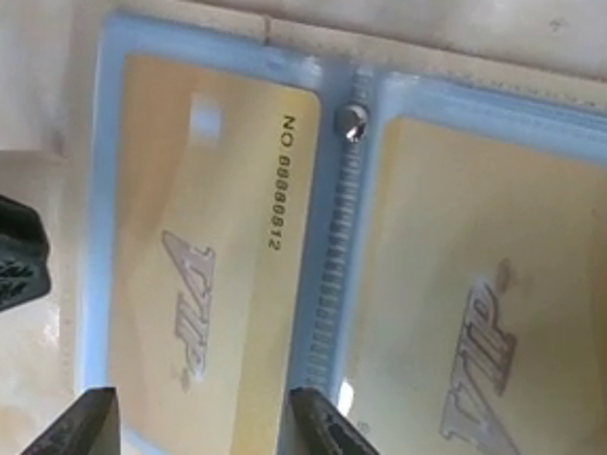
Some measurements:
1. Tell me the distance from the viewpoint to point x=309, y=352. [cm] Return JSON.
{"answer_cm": 17.3}
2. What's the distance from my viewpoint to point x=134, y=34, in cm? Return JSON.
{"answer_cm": 19.2}
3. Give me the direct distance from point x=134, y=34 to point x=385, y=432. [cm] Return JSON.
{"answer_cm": 9.6}
